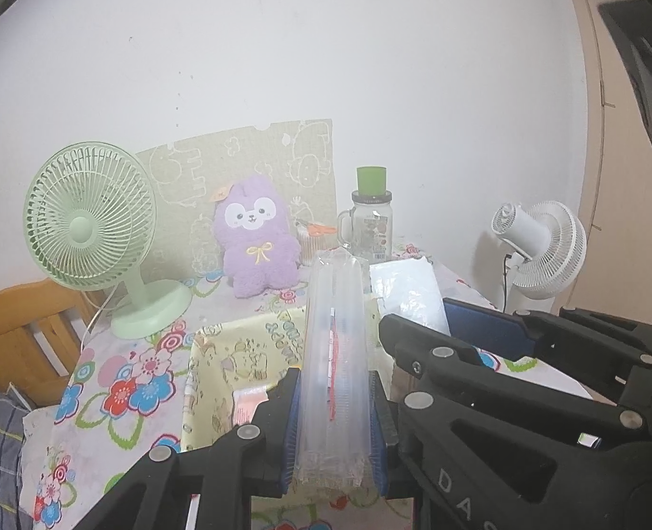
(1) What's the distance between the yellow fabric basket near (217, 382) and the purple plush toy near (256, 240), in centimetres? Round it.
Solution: Looks like 27 centimeters.
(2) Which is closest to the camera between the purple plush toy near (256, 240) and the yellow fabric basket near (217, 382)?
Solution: Pretty sure it's the yellow fabric basket.
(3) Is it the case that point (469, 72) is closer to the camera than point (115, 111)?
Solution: No
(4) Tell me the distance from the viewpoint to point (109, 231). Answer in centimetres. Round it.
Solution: Looks like 30 centimeters.
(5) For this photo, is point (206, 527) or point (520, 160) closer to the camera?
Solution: Point (206, 527).
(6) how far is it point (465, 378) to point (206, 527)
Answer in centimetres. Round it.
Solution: Best guess: 7 centimeters.
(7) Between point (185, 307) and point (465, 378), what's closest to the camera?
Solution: Pretty sure it's point (465, 378).
